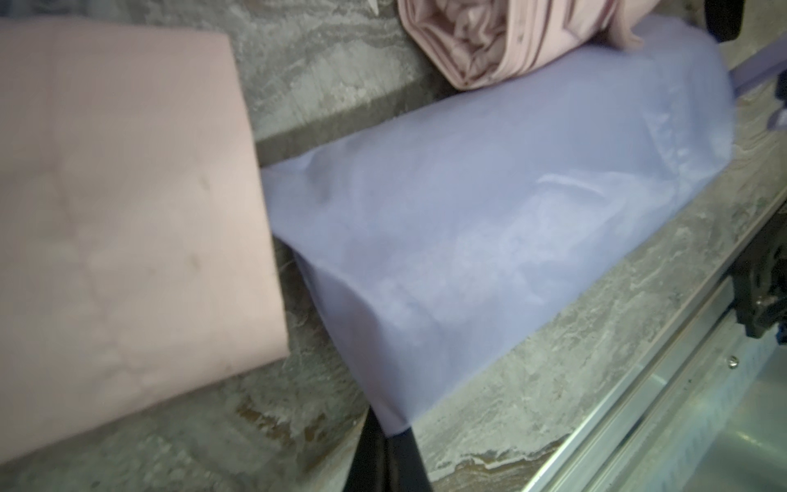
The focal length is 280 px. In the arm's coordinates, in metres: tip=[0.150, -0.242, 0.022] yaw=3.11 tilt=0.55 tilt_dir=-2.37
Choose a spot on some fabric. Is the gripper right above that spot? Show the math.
Fabric: pixel (452, 221)
Spot straight below the gripper: (377, 393)
Offset right in the picture ≈ 0.008 m
Offset up in the picture ≈ 0.059 m
Picture right, in the arm's axes = (cos(yaw), sin(yaw)) = (cos(3.11), sin(3.11)) = (-1.000, 0.032)
Picture up, in the arm's axes = (-sin(yaw), cos(yaw)) = (-0.032, -1.000)
Move = offset right × picture right + offset up × picture up = 0.008 × (-1.000, 0.032) + 0.059 × (-0.032, -1.000) = (-0.010, -0.059) m
Target = tip + move = (0.150, -0.242) + (-0.010, -0.059) = (0.140, -0.301) m
Distance to move = √((-0.010)² + (-0.059)²) = 0.060 m
Lined up (within 0.02 m)? 0.060 ≥ 0.02, so no
